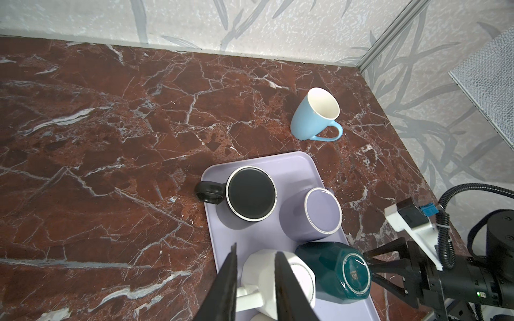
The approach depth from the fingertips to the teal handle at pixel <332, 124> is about 329 millimeters.
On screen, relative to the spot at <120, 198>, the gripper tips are lower.
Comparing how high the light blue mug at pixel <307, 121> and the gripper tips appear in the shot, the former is higher.
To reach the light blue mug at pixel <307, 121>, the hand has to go right.
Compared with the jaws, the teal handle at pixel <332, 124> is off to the right.
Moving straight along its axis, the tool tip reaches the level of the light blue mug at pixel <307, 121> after 339 millimeters.
